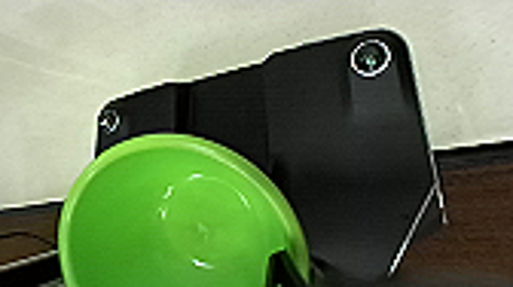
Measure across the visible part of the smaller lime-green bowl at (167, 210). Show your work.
Actual size: about 12.5 cm
Opposite edges: (62, 210), (291, 210)
Size in pixels = 291 - 62 = 229 px
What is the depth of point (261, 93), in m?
0.522
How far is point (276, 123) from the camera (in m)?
0.452
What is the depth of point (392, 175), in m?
0.380
